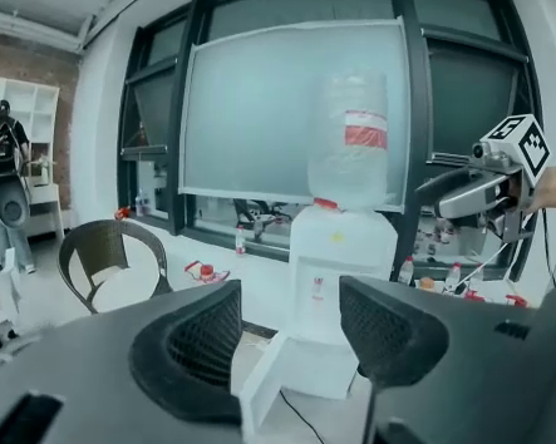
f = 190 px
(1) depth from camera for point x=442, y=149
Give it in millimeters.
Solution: ~806 mm
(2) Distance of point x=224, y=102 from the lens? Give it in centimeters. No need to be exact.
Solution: ~120 cm
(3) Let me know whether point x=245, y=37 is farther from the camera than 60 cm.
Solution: Yes
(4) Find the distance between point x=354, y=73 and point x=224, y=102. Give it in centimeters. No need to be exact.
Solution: ~111 cm
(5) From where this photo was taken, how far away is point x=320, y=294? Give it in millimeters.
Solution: ~620 mm
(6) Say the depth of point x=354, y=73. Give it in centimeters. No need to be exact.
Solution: ~40 cm
